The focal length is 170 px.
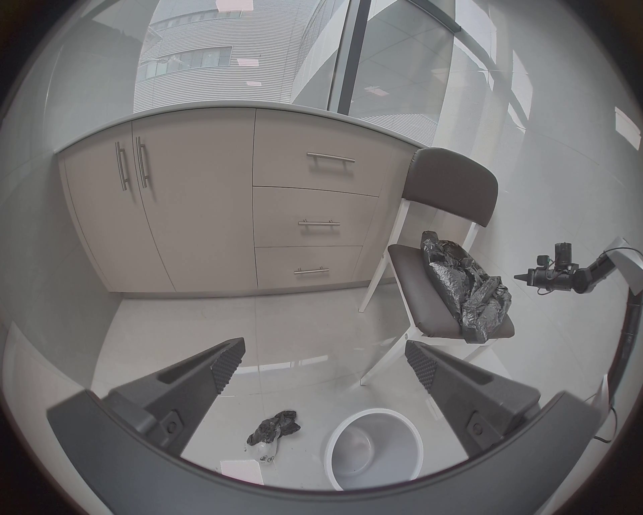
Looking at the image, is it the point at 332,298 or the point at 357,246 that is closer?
the point at 357,246

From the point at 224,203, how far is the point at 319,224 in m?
0.32

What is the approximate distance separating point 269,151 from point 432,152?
1.639 feet

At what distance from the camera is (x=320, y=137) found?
0.44m

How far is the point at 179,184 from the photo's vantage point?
399 millimetres

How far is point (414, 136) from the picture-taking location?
3.206ft

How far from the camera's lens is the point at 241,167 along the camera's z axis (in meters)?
0.44

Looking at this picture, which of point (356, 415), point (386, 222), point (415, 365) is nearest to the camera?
point (415, 365)

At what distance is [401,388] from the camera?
568mm

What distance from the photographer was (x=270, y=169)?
46.3 cm

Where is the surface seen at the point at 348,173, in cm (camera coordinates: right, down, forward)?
(8.9, -27.9, 53.5)

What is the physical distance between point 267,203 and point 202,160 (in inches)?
9.23

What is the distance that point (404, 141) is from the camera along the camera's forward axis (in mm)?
505

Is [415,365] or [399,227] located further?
[399,227]

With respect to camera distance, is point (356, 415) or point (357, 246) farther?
point (357, 246)

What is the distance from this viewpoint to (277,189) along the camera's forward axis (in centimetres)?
50.7

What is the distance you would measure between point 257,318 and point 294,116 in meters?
0.78

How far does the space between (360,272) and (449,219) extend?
595 mm

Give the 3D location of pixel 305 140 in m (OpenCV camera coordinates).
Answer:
(-0.045, -0.337, 0.437)

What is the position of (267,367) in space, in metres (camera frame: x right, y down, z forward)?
(-0.207, 0.415, 0.573)

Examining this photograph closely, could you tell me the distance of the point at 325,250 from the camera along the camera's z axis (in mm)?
712

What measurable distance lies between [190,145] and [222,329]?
692 millimetres

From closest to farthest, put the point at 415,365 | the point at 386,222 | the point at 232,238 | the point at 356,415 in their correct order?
the point at 415,365 → the point at 356,415 → the point at 232,238 → the point at 386,222
